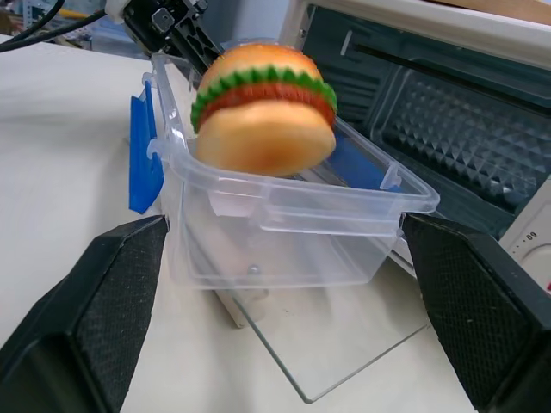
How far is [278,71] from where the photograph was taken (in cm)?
16.9

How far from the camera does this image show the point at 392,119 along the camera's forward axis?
437 mm

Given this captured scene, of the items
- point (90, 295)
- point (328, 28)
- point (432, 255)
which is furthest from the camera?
point (328, 28)

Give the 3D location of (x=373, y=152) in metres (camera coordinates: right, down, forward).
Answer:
(0.065, -0.033, 0.216)

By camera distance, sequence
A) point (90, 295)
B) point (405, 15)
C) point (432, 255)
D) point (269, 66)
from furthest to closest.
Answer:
point (405, 15) > point (269, 66) > point (432, 255) > point (90, 295)

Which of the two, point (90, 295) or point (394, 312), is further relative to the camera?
point (394, 312)

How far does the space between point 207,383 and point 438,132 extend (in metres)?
0.364

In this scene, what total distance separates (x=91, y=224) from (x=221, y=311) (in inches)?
4.65

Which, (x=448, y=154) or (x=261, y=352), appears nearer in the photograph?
(x=261, y=352)

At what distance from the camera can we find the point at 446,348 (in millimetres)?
77

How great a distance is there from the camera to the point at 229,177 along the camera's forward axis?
116 millimetres

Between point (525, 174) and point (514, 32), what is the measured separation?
172 millimetres

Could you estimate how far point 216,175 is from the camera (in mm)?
114

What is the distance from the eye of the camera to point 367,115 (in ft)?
1.493

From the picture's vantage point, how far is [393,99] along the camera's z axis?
42.6 cm

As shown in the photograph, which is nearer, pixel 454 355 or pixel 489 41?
pixel 454 355

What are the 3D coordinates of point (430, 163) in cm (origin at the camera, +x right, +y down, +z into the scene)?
(19.3, -5.0, 41.0)

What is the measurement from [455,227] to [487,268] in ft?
0.051

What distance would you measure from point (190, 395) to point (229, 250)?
7.5 centimetres

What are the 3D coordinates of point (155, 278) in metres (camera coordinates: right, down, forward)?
(-0.031, 0.020, 0.090)

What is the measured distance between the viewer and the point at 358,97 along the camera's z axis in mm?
435

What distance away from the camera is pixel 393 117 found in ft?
1.429

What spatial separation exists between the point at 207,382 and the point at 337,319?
3.67 inches
